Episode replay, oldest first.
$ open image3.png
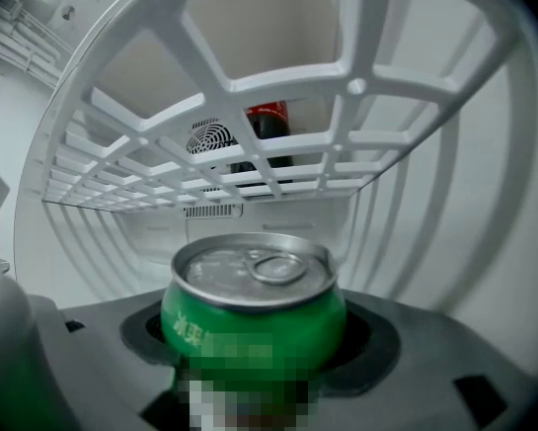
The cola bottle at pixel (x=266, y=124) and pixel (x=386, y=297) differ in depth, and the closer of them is pixel (x=386, y=297).
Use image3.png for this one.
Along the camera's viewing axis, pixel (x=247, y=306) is seven centimetres out.
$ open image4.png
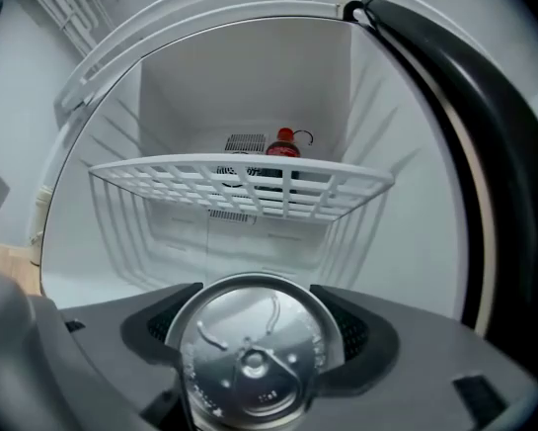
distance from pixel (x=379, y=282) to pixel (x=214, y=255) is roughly twenty-five centimetres
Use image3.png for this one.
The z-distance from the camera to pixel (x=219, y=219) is nineteen centimetres.
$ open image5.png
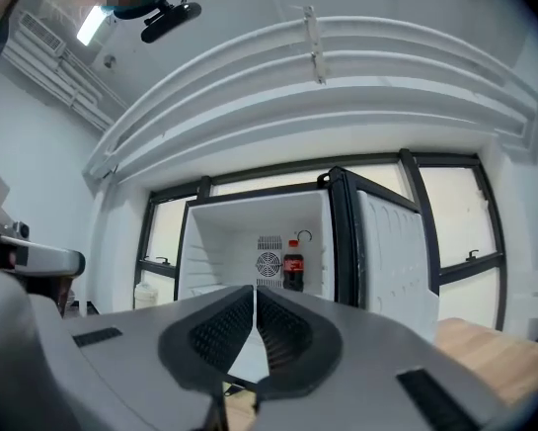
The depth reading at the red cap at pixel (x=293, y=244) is forty-five centimetres.
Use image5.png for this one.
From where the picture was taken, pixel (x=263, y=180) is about one hundred nineteen centimetres away.
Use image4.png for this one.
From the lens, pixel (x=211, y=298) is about seven centimetres away.
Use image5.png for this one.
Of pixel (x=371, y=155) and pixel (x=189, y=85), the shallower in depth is pixel (x=189, y=85).
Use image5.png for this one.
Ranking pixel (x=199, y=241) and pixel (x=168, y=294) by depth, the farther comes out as pixel (x=168, y=294).
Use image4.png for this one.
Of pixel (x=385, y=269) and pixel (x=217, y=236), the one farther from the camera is pixel (x=217, y=236).
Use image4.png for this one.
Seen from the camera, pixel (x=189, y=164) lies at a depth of ten centimetres.
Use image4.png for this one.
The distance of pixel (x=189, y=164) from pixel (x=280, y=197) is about nine centimetres.
